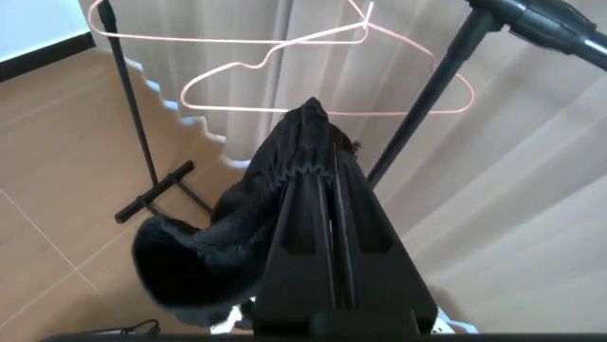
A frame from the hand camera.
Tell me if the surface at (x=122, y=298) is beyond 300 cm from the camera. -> no
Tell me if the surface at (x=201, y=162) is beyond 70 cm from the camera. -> yes
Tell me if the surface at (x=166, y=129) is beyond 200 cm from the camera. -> no
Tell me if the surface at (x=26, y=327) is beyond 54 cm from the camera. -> yes
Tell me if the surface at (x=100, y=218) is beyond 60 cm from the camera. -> yes
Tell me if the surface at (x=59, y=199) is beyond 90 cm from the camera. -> yes
